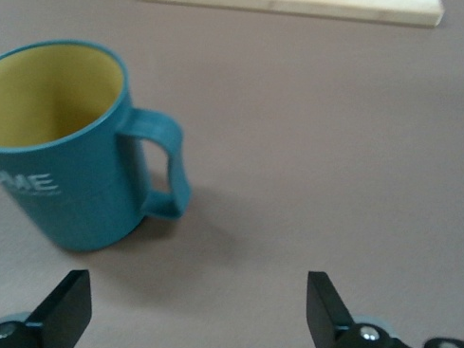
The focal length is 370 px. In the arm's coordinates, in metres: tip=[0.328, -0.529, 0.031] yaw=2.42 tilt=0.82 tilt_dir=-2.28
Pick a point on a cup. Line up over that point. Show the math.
Cup: at (46, 116)
Spot straight below the gripper: (204, 322)
Offset right in the image ≈ -0.099 m
Offset up in the image ≈ 0.108 m
Image right, in the arm's axes = (cos(yaw), sin(yaw)) = (cos(2.42), sin(2.42)) = (-0.751, 0.661)
Image up, in the arm's axes = (-sin(yaw), cos(yaw)) = (-0.661, -0.751)
Move = offset right × image right + offset up × image up = -0.099 × (-0.751, 0.661) + 0.108 × (-0.661, -0.751) = (0.003, -0.147) m
Target = tip + move = (0.328, -0.529) + (0.003, -0.147) = (0.331, -0.676) m
Distance to move = √(0.003² + (-0.147)²) = 0.147 m
Lined up already (within 0.02 m)? 0.147 ≥ 0.02, so no
